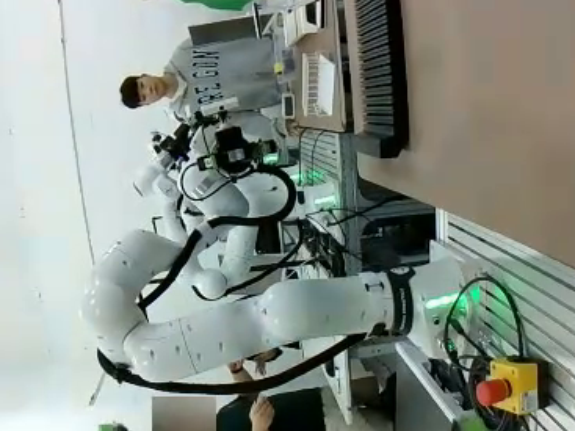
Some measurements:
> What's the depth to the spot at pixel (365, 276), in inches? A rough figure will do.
That's 41 inches.
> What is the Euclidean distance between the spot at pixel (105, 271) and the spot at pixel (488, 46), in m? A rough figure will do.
It's about 0.79 meters.
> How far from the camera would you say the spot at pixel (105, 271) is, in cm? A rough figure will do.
The camera is 104 centimeters from the spot at pixel (105, 271).
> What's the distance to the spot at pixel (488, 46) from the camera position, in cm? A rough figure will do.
Roughly 57 centimeters.
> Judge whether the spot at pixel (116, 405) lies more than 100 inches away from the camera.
yep
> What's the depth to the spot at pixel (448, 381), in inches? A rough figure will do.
43 inches or so.
